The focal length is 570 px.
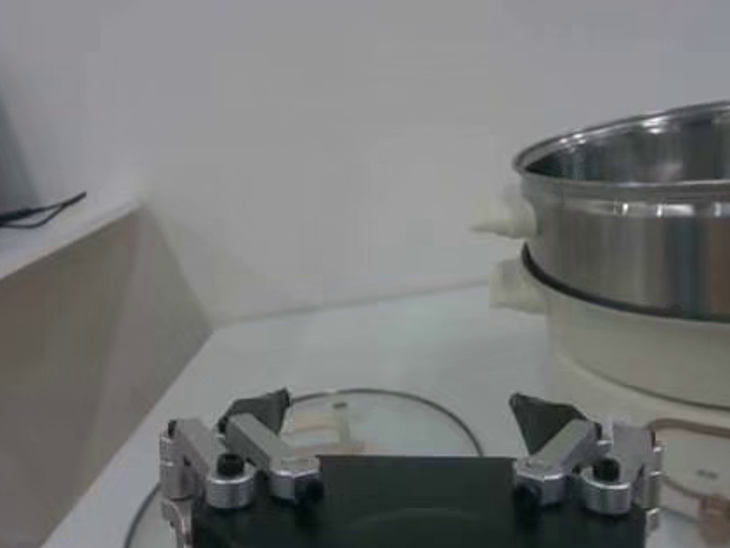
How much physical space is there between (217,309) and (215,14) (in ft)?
1.333

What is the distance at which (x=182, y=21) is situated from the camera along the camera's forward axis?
732 millimetres

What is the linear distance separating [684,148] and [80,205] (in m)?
0.739

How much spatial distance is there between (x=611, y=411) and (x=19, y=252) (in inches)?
23.12

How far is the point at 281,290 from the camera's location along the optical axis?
0.832 meters

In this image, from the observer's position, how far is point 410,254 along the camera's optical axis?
0.789m

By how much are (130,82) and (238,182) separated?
0.635 feet

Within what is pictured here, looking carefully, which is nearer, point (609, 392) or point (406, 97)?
point (609, 392)

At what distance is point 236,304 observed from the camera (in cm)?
84.9

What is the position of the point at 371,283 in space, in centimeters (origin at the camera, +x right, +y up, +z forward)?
(1.0, -1.3, 81.0)

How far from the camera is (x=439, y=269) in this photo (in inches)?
31.14

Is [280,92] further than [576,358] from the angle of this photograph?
Yes

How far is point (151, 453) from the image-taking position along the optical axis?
581 millimetres

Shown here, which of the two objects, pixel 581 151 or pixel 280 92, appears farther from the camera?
pixel 280 92

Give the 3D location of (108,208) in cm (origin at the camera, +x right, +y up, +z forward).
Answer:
(-33.5, 8.5, 75.1)

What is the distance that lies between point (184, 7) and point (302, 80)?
176mm

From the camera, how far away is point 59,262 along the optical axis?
0.864 meters

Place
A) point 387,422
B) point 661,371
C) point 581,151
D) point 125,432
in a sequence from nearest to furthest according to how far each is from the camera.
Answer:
1. point 661,371
2. point 581,151
3. point 387,422
4. point 125,432

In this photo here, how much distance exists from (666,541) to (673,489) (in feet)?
0.119

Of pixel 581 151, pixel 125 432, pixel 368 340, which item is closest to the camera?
pixel 581 151

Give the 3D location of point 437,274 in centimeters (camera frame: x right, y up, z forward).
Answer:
(10.2, -0.1, 79.4)

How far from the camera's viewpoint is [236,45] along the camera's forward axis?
2.403 ft

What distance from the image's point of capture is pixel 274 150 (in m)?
0.769
